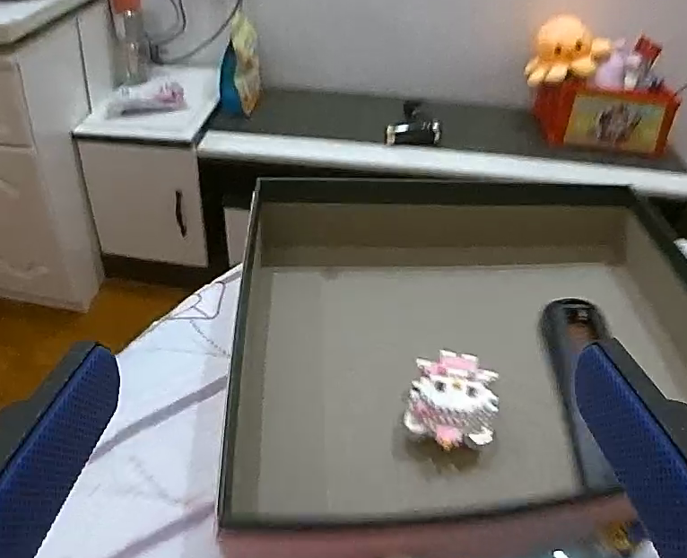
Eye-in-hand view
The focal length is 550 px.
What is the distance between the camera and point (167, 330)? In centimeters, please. 32.9
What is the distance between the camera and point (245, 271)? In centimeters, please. 29.6
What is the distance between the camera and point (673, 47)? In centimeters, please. 121.6
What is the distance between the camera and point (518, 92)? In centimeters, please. 135.0
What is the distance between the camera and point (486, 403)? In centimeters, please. 26.5
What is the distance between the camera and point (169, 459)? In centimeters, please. 26.1
